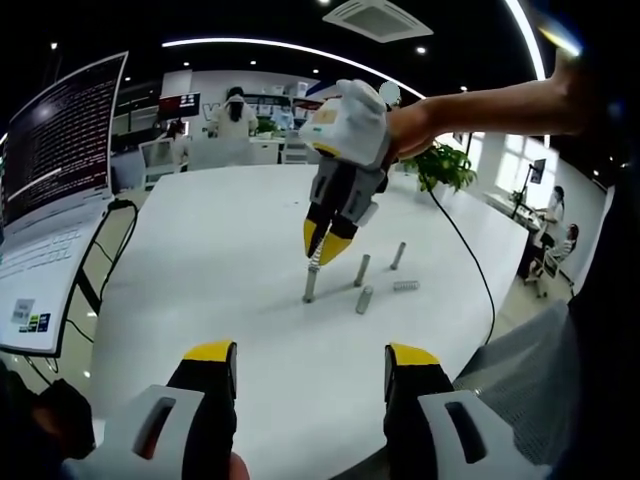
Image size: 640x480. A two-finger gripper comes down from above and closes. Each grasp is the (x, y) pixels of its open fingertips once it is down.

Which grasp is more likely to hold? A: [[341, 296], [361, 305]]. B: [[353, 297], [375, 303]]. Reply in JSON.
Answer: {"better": "B", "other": "finger_hits_object"}

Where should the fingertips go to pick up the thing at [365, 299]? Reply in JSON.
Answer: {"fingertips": [[353, 296], [375, 304]]}

